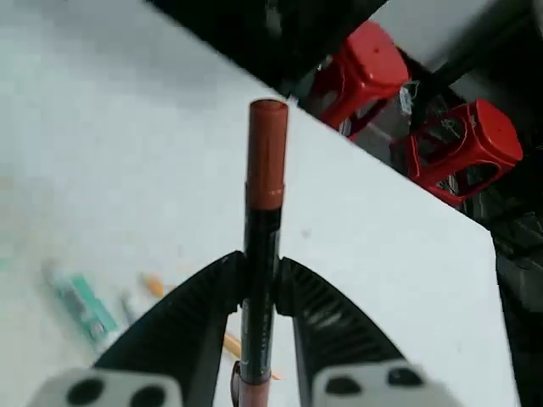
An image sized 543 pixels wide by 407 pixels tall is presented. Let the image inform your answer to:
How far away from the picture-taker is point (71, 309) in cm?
28.5

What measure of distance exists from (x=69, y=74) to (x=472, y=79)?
2177mm

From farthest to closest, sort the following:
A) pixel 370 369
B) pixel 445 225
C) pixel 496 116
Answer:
pixel 496 116, pixel 445 225, pixel 370 369

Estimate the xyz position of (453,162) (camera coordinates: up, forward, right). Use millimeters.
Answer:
(180, 1667, 755)

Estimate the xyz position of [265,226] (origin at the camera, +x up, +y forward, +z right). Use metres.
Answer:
(-0.007, 0.122, -0.004)

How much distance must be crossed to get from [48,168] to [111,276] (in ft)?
0.338

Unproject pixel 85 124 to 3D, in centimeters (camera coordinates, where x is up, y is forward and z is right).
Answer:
(7.1, 34.3, -17.3)

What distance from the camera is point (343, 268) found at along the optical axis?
43.7 cm

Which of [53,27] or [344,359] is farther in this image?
[53,27]

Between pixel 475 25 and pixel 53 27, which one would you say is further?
pixel 475 25

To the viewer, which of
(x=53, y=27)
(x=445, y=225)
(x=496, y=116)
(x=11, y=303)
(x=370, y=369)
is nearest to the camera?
(x=370, y=369)

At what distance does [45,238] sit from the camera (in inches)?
11.60

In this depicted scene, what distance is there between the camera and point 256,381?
0.505ft

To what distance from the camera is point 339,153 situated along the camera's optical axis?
510mm

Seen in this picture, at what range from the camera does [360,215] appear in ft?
1.593

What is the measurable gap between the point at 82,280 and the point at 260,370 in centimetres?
20.1

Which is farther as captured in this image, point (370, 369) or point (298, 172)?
point (298, 172)

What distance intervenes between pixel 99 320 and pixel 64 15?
28.9 centimetres

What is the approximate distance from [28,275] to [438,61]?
7.280ft

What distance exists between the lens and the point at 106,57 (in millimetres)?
376

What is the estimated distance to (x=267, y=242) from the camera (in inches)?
4.89

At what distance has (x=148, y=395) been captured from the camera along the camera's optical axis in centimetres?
7.4

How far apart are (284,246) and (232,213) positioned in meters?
0.066
